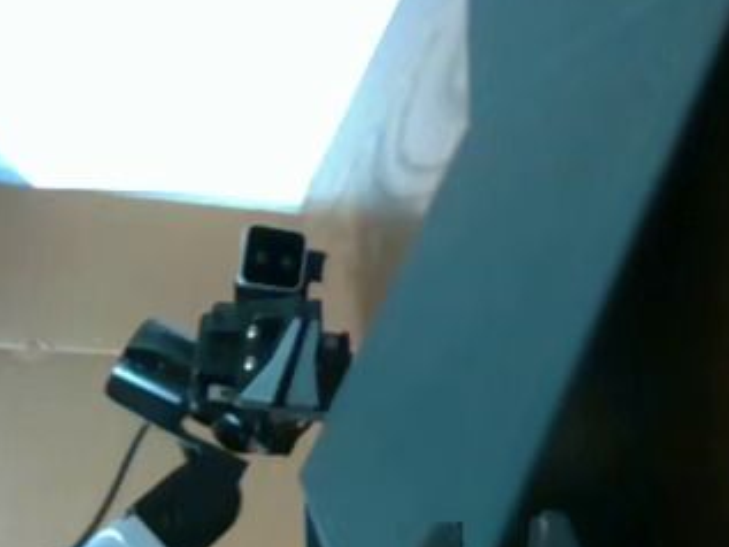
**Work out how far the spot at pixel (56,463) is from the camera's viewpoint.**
39.6 in.

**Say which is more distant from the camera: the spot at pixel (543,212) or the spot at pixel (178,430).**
The spot at pixel (178,430).

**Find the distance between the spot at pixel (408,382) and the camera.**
9.3 in.

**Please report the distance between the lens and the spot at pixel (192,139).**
33.1 in.

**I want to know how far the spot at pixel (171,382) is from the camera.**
21.1 in.

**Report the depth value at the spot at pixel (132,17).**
21.5 in.

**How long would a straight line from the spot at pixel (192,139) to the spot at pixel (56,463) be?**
18.7 in.

